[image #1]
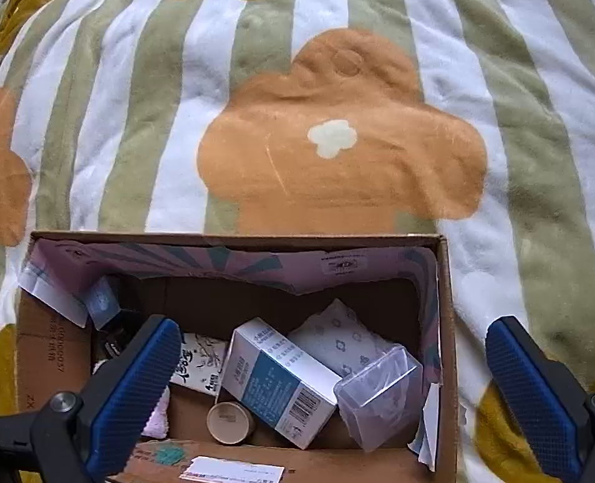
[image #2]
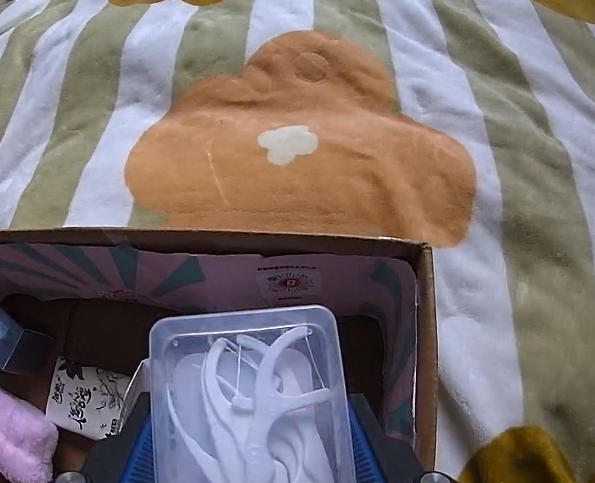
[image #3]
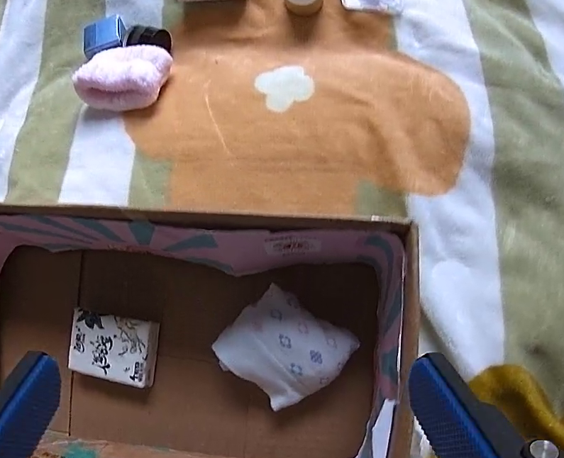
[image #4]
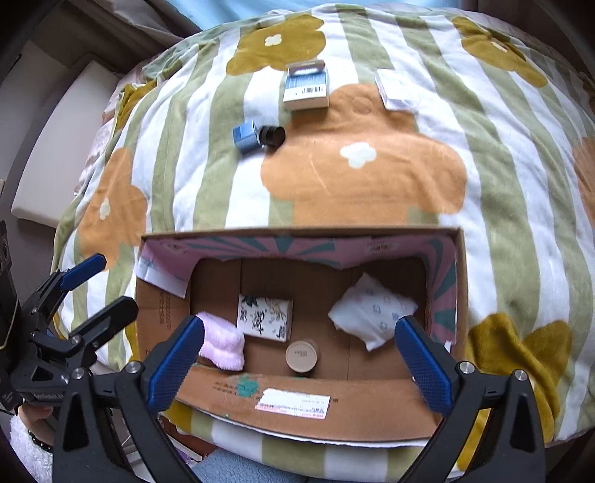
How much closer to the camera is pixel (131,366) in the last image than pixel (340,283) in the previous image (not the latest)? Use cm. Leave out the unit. 21.9
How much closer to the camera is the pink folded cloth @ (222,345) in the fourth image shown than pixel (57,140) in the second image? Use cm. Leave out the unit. 12.9
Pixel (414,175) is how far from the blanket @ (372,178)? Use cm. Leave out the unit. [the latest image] 5.3
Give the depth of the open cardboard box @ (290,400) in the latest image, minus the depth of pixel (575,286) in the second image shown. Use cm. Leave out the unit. -3.9
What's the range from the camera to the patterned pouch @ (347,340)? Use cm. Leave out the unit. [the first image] 25.5
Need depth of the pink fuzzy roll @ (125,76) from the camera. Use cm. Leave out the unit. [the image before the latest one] 31.5
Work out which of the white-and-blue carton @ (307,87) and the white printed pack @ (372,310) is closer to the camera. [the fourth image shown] white printed pack
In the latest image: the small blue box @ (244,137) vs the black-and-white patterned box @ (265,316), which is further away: small blue box
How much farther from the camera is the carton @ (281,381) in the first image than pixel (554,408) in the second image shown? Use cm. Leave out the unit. 5.7
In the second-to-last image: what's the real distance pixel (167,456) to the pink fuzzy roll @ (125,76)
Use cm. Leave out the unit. 28.5
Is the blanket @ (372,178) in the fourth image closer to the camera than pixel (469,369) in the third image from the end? no
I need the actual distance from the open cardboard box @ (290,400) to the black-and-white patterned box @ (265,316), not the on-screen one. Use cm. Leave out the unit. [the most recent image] 9.7
